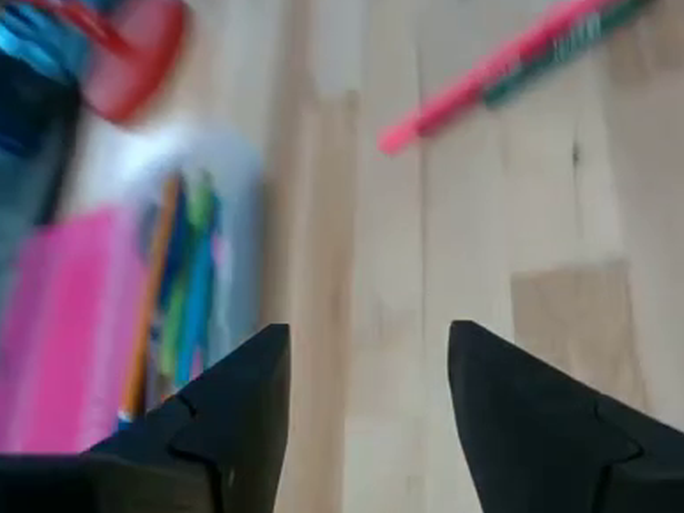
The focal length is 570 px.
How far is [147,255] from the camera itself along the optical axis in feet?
1.333

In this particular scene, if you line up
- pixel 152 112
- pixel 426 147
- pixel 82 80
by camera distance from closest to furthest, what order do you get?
pixel 426 147 → pixel 152 112 → pixel 82 80

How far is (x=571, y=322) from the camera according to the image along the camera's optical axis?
0.744ft

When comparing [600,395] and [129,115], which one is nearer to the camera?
[600,395]

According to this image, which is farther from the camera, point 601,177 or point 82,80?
point 82,80

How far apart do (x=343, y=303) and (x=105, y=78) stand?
1.404ft

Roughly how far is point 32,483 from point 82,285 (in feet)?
1.648

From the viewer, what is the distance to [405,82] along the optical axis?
1.093ft

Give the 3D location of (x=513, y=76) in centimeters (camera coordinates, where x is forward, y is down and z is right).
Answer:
(28.3, -8.8, 8.4)

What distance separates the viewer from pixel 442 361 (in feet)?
0.843

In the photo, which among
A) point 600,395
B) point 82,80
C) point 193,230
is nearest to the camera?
point 600,395

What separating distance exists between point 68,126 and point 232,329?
0.454 meters

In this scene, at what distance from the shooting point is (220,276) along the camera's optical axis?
0.326m

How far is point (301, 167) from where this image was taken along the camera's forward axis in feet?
1.204

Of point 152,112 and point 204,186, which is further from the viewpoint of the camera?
point 152,112

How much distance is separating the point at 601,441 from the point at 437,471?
0.191m

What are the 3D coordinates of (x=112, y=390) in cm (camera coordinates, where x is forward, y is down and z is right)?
(37.7, 8.9, -15.4)

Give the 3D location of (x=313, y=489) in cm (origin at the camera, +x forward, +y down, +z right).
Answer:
(27.7, 11.2, -1.4)

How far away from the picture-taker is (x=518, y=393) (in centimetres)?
7.6

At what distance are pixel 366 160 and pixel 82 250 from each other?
28.6 centimetres

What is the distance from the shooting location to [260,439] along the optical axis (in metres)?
0.078

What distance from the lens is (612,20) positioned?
10.20 inches

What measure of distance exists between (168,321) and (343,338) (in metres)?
0.134
